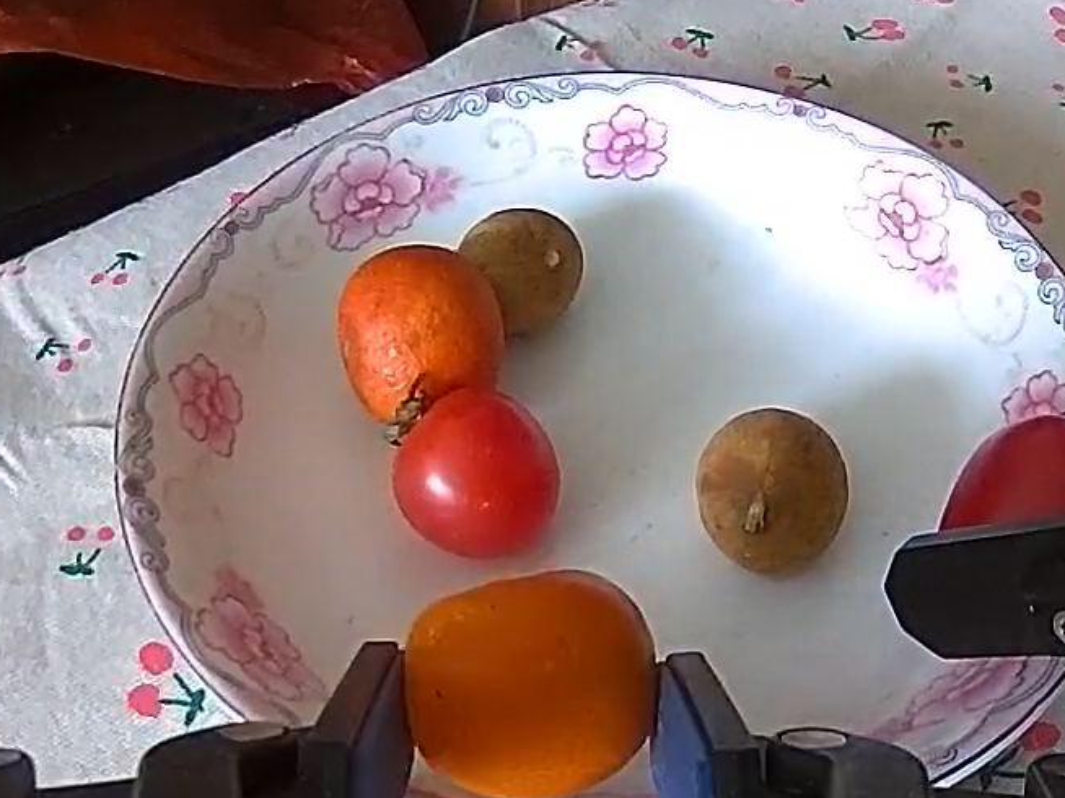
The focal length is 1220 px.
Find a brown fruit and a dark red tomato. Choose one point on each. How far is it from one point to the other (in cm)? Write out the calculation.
Brown fruit: pixel (769, 481), depth ≈ 20.4 cm
Dark red tomato: pixel (1039, 466), depth ≈ 16.2 cm
Gap across the image ≈ 3.2 cm
Depth gap = 20.4 - 16.2 = 4.2 cm
Straight-line distance = √(gap across the image² + depth gap²) = √(3.2² + 4.2²) = 5.3 cm
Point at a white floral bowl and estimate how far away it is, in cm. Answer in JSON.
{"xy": [769, 245], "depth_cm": 26.5}
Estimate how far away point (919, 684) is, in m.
0.189
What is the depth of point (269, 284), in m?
0.243
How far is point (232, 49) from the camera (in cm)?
35.7
